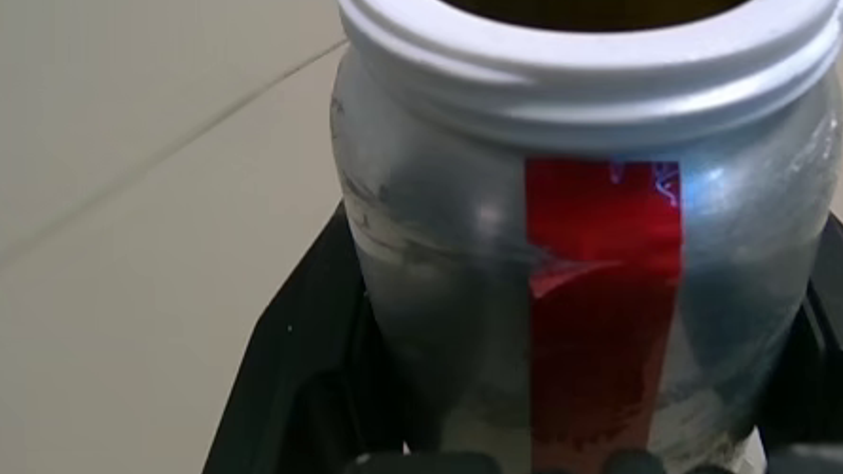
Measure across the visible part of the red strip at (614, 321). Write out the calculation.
Actual size ~ 1.3 cm
Opposite edges: (531, 321), (671, 321)
Apparent size = 671 - 531 = 140 px
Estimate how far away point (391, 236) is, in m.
0.072
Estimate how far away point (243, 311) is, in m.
0.282
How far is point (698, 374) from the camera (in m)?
0.074
